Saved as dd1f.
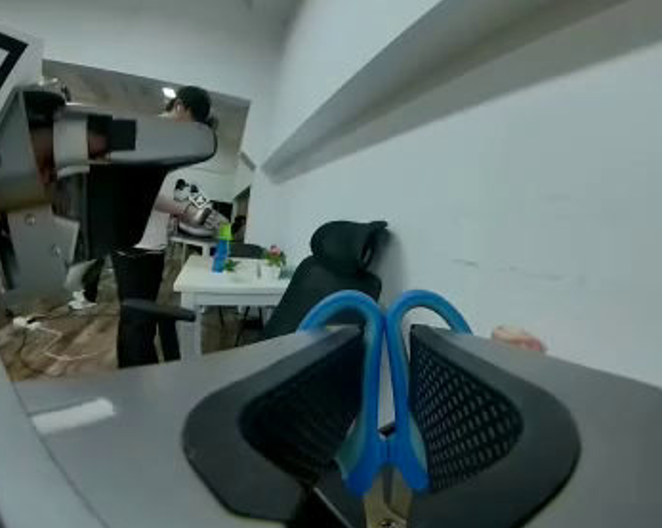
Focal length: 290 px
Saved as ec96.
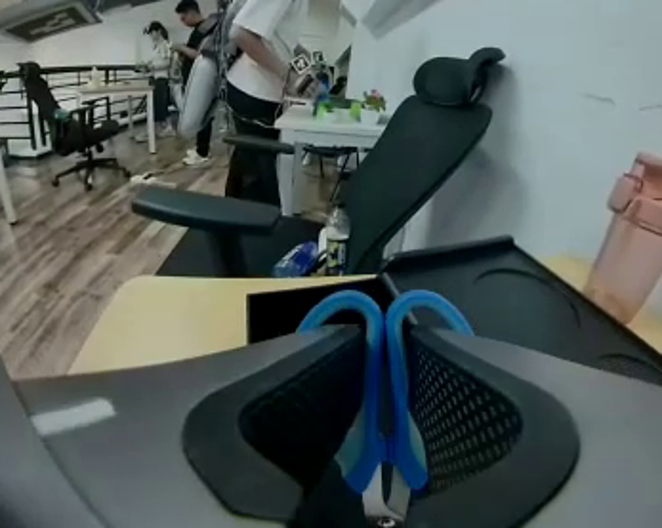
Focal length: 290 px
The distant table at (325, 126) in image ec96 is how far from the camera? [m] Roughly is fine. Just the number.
0.97
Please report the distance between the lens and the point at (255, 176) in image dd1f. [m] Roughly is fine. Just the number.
2.45
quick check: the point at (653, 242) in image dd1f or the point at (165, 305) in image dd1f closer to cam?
point at (653, 242) in image dd1f
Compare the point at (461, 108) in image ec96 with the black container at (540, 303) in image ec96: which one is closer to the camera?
black container at (540, 303) in image ec96
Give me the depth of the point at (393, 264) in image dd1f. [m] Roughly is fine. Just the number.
0.77
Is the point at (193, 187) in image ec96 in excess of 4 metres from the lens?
no
